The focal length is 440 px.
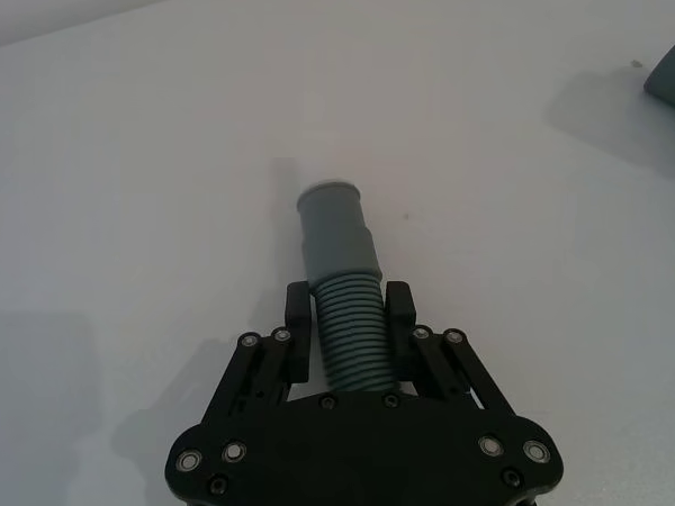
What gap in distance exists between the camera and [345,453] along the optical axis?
0.342 ft

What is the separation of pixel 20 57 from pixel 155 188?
5.33 inches

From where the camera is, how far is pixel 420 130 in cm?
22.7

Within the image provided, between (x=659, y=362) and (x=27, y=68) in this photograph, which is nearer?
(x=659, y=362)

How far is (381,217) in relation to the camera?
195mm

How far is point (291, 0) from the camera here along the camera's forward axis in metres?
0.288

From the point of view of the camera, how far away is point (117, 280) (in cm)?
17.3

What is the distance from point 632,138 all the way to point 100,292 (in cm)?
26.8

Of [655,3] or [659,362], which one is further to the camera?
[655,3]

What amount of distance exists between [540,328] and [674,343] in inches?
2.21

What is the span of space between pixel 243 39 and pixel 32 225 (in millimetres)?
160

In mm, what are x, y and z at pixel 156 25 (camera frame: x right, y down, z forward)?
(-109, -138, 264)

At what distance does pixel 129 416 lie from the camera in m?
0.148

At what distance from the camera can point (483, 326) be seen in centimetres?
17.3

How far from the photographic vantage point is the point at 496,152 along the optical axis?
0.221 meters

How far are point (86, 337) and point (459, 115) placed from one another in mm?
202

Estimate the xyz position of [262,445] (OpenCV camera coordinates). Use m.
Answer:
(-0.018, 0.046, 0.106)

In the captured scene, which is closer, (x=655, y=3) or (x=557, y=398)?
(x=557, y=398)

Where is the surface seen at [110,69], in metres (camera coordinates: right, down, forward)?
(-0.124, -0.101, 0.239)

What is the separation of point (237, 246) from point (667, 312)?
0.182 m

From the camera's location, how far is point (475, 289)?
181 millimetres
